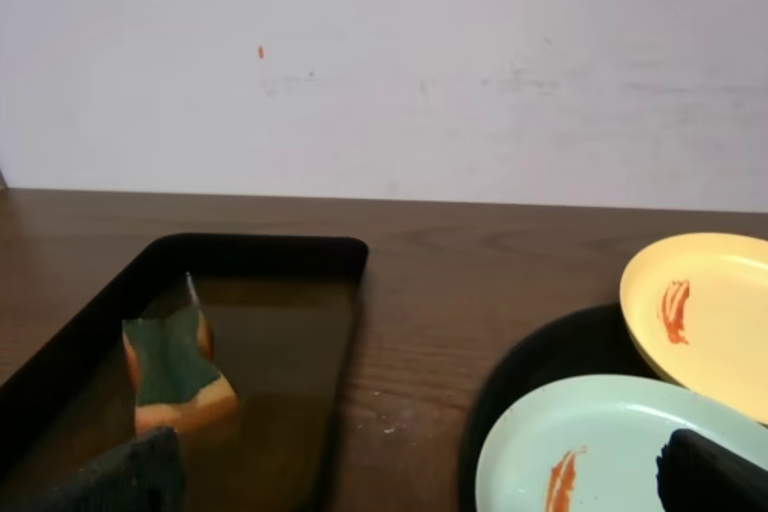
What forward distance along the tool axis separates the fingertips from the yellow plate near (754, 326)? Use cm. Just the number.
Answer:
24.6
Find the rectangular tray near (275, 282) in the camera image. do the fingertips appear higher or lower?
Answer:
lower
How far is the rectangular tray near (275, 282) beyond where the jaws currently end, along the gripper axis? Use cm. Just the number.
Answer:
32.2
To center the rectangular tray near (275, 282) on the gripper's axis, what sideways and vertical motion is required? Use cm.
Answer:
12.9 left, 12.5 down
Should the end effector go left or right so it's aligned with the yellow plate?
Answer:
right
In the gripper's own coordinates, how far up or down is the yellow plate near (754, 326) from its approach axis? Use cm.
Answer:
12.2 down
